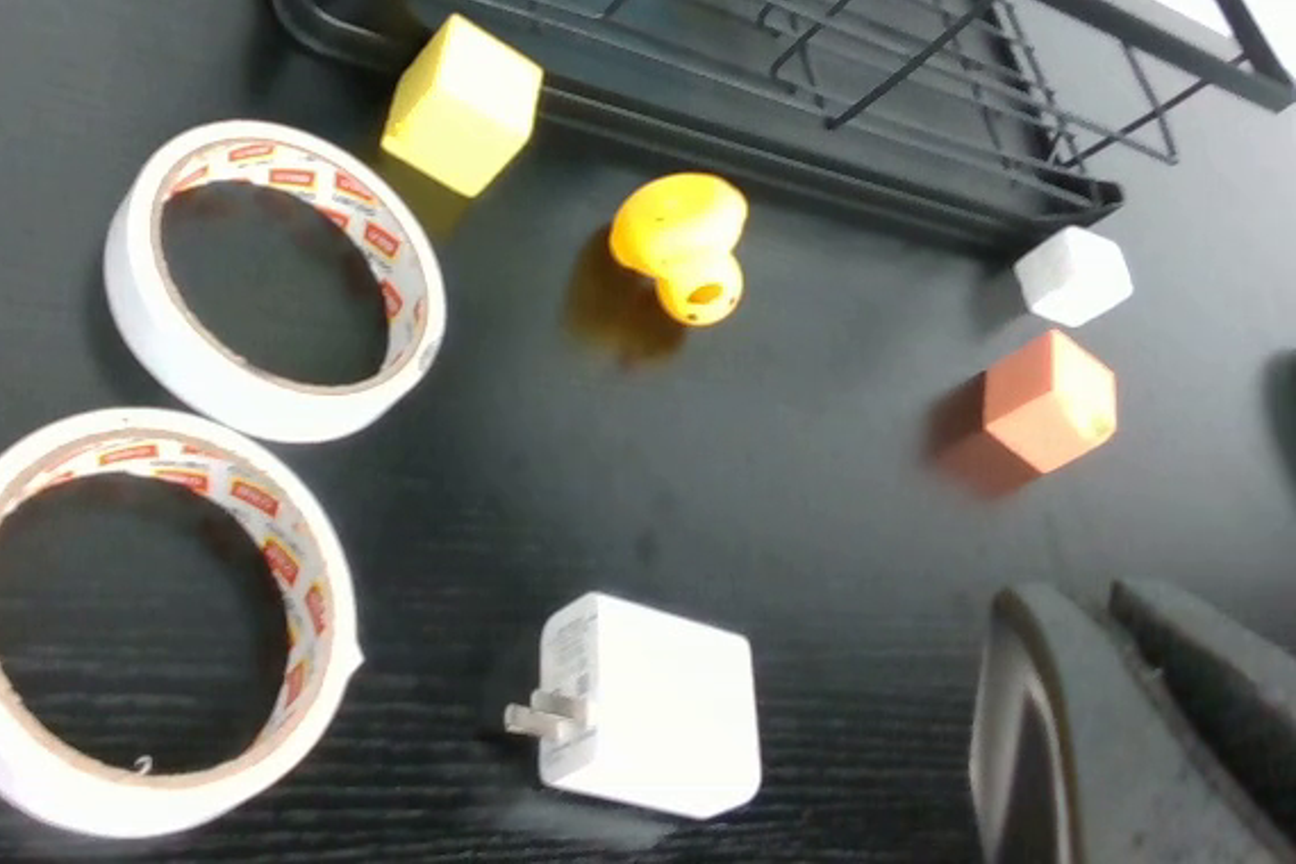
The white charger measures 6.2 cm across.
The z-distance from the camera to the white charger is 36.2 cm.
